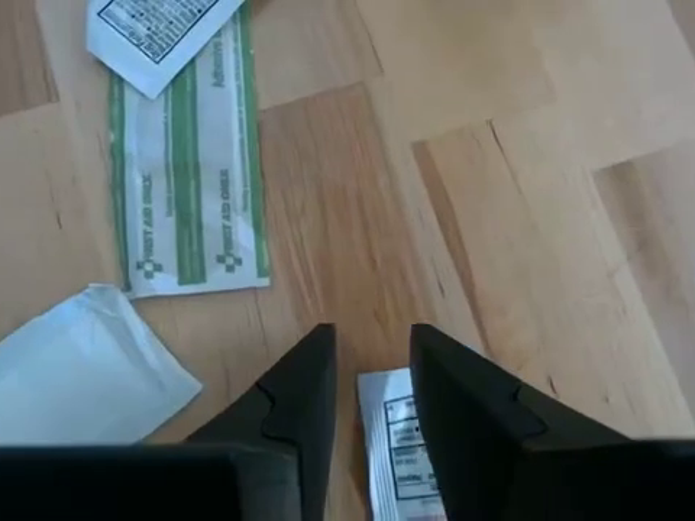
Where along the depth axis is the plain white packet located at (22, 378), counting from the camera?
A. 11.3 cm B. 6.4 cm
A. 11.3 cm

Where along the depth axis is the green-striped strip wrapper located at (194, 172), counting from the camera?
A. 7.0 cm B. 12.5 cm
B. 12.5 cm

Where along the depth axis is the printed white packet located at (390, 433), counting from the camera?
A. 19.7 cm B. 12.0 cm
B. 12.0 cm

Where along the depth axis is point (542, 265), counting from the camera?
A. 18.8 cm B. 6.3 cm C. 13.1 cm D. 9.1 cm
C. 13.1 cm

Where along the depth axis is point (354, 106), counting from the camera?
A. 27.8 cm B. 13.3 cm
B. 13.3 cm

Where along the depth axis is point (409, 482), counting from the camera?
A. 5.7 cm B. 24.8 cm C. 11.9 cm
C. 11.9 cm

